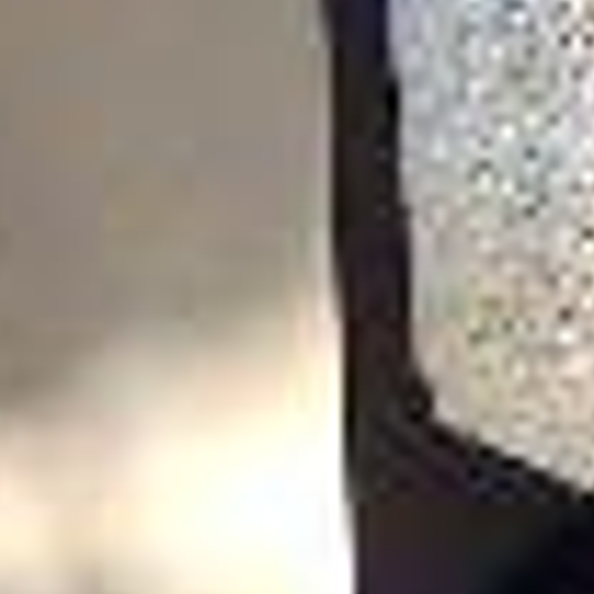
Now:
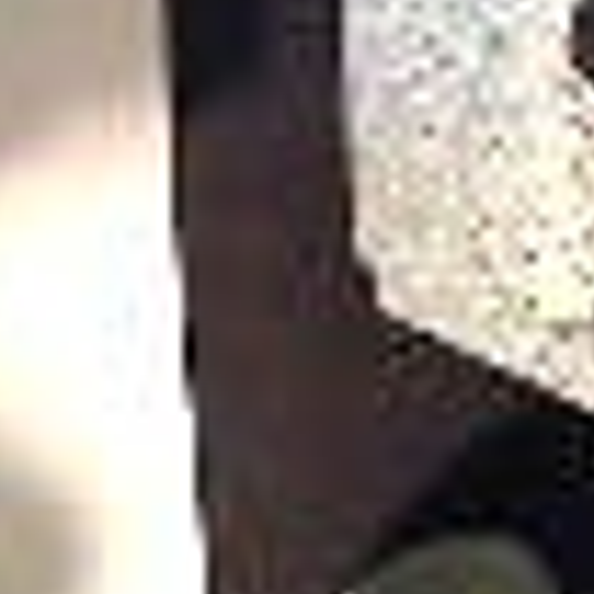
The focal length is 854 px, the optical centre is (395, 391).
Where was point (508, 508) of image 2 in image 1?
out of view
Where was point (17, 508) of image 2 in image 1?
out of view
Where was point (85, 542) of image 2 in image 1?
out of view
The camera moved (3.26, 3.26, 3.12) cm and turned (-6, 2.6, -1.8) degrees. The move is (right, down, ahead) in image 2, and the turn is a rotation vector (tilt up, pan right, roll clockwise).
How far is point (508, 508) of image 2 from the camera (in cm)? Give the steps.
Match in image 1: out of view, so can't triangulate
Depth by eye ~ 153.1 cm
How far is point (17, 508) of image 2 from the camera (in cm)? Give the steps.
Match in image 1: out of view, so can't triangulate
Depth by eye ~ 24.0 cm
